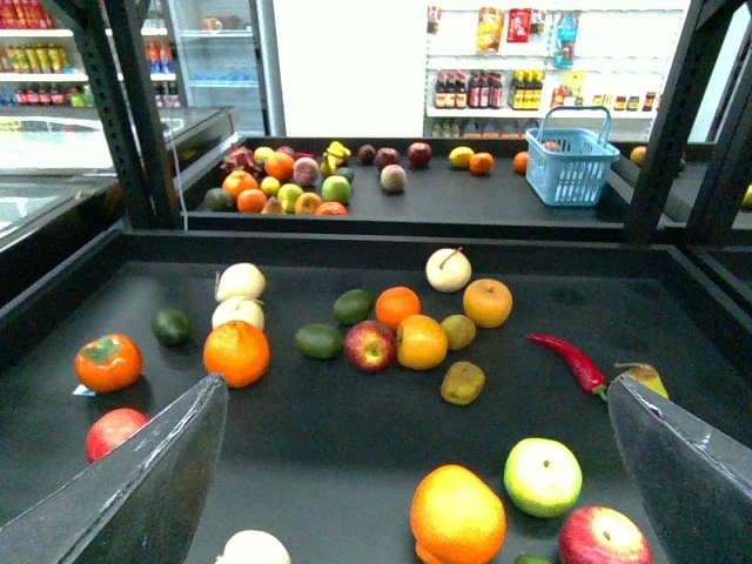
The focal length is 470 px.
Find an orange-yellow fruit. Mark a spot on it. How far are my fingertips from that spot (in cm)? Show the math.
Where the fingertips would meet: at (413, 392), depth ≈ 10.0 cm
Orange-yellow fruit: at (421, 342), depth ≈ 72.7 cm
Ahead = object depth − fingertip depth = 72.7 − 10.0 = 62.7 cm
Right of the fingertips ≈ 6.1 cm
Down from the fingertips ≈ 6.3 cm
Total distance = √(ahead² + right² + down²) = √(62.7² + 6.1² + 6.3²) = 63.3 cm
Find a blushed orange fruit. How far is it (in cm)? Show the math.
Location: (456, 515)
Edge pixels: (410, 514), (505, 514)
Size in the image = 505 − 410 = 95 px
Physical size ≈ 9.7 cm
Distance from the camera = focal length × physical size ÷ size in the image = 470 × 9.7 ÷ 95 = 48.0 cm
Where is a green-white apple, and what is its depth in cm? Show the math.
Location: (544, 477)
Edge pixels: (503, 477), (582, 477)
Size in the image = 582 − 503 = 79 px
Physical size ≈ 8.6 cm
Distance from the camera = focal length × physical size ÷ size in the image = 470 × 8.6 ÷ 79 = 51.2 cm
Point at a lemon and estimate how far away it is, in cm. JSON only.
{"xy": [461, 158], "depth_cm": 201.4}
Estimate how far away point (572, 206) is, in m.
1.588
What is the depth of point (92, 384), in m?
0.674
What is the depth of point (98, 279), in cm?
98.1
